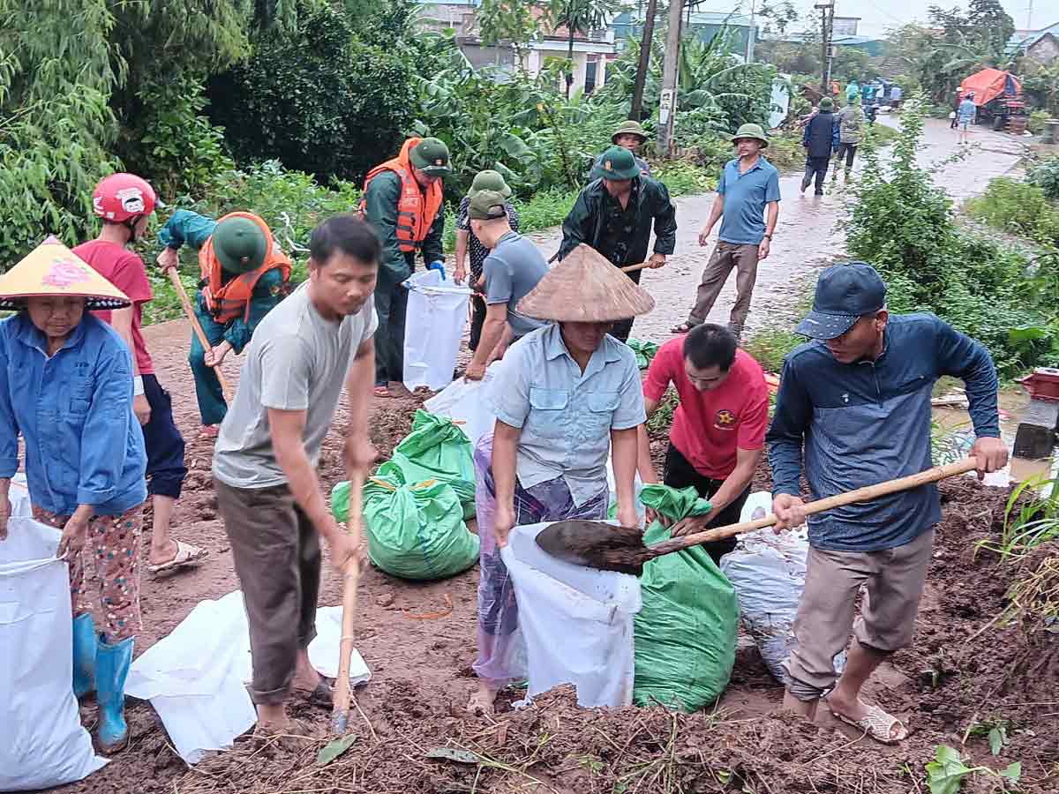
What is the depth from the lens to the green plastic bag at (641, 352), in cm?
666.0
